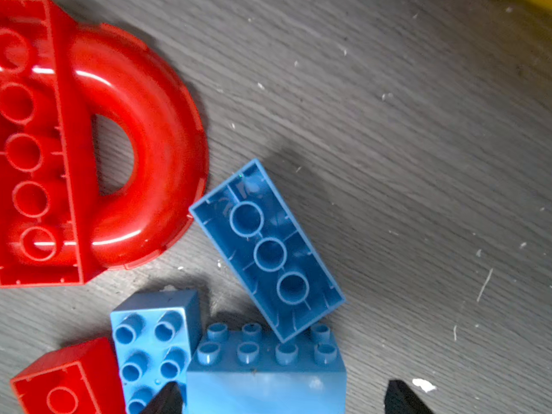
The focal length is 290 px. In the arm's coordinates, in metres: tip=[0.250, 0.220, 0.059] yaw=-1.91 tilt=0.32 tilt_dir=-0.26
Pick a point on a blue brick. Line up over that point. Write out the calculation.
Blue brick: at (251, 375)
Spot straight below the gripper: (286, 355)
Gap right in the image ~ -0.013 m
Gap up in the image ~ -0.005 m
Image right, in the arm's axes = (cos(yaw), sin(yaw)) = (cos(-1.91), sin(-1.91)) = (-0.333, -0.943)
Image up, in the arm's axes = (-sin(yaw), cos(yaw)) = (0.943, -0.333)
Move = gap right * image right + gap up * image up = -0.013 * (-0.333, -0.943) + (-0.005) * (0.943, -0.333) = (0.000, 0.014) m
Target = tip + move = (0.250, 0.220) + (0.000, 0.014) = (0.250, 0.234) m
Length of the move = sqrt(0.000**2 + 0.014**2) = 0.014 m
Lined up to begin with (within 0.02 m)? 0.014 < 0.02, so yes
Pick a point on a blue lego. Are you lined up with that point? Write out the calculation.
Blue lego: at (243, 214)
Spot straight below the gripper: (286, 355)
Gap right in the image ~ -0.017 m
Gap up in the image ~ 0.052 m
Image right, in the arm's axes = (cos(yaw), sin(yaw)) = (cos(-1.91), sin(-1.91)) = (-0.333, -0.943)
Image up, in the arm's axes = (-sin(yaw), cos(yaw)) = (0.943, -0.333)
Move = gap right * image right + gap up * image up = -0.017 * (-0.333, -0.943) + 0.052 * (0.943, -0.333) = (0.055, -0.001) m
Target = tip + move = (0.250, 0.220) + (0.055, -0.001) = (0.305, 0.219) m
Length of the move = sqrt(0.055**2 + (-0.001)**2) = 0.055 m
Lined up (within 0.02 m)? 0.055 >= 0.02, so no
